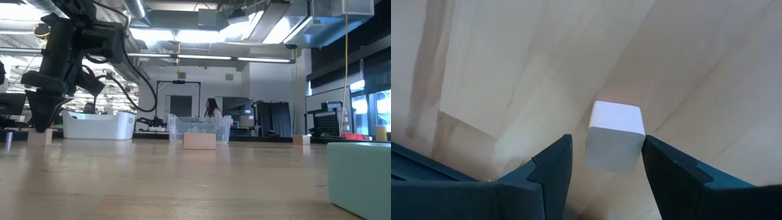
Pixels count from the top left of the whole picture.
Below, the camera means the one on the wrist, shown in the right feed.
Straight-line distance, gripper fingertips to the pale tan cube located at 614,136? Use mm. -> 14 millimetres
